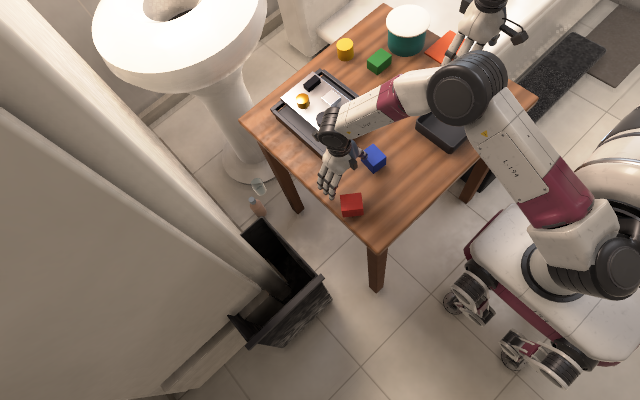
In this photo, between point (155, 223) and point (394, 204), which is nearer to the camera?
point (155, 223)

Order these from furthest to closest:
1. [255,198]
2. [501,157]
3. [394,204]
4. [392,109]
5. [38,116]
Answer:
1. [255,198]
2. [394,204]
3. [392,109]
4. [501,157]
5. [38,116]

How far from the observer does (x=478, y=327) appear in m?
1.648

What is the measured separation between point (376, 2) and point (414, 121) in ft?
4.577

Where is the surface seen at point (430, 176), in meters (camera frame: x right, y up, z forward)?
(0.318, 0.068, 1.091)

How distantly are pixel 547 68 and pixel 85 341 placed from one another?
236.5 cm

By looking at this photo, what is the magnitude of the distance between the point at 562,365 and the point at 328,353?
0.904m

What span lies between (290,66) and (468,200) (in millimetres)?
1348

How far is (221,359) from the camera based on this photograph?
1.589 meters

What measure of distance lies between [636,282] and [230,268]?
0.890 meters

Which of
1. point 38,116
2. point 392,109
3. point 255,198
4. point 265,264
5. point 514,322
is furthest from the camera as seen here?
point 255,198

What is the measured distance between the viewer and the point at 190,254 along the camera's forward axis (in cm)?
86.5

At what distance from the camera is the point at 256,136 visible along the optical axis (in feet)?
4.022

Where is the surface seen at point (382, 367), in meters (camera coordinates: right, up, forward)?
(0.270, -0.722, 1.634)

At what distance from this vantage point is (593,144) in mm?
1912

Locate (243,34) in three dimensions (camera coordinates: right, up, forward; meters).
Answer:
(-0.238, 0.515, 1.178)

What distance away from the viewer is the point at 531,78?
2047 mm

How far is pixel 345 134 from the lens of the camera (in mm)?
808

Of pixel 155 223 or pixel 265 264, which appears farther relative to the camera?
pixel 265 264

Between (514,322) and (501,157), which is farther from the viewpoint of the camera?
(514,322)

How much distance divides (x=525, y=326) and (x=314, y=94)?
133.0 centimetres

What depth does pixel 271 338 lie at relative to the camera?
56.28 inches

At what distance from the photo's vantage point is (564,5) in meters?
1.778
